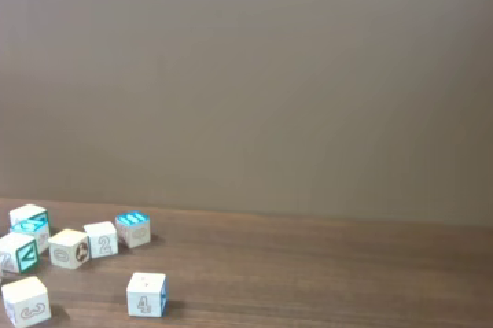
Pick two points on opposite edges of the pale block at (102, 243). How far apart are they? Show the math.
Actual size ~ 3.9 cm
Edges: (99, 222), (105, 256)
Apparent size = sqrt((105 - 99)**2 + (256 - 222)**2) = 35 px
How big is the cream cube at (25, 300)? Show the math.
Actual size ~ 4.1 cm
Edges: (19, 280), (34, 324)
Apparent size = sqrt((34 - 19)**2 + (324 - 280)**2) = 46 px
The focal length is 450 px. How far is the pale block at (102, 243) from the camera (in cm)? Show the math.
Depth = focal length * actual size / apparent size = 450 * 3.9 / 35 = 50.1 cm
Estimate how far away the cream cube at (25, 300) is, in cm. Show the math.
Depth = focal length * actual size / apparent size = 450 * 4.1 / 46 = 40.1 cm
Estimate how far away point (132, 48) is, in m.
0.55
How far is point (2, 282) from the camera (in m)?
0.44
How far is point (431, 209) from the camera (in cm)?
64.0
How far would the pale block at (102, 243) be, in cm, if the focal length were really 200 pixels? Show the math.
Depth = focal length * actual size / apparent size = 200 * 3.9 / 35 = 22.3 cm
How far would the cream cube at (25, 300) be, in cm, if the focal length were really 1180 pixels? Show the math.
Depth = focal length * actual size / apparent size = 1180 * 4.1 / 46 = 105.2 cm
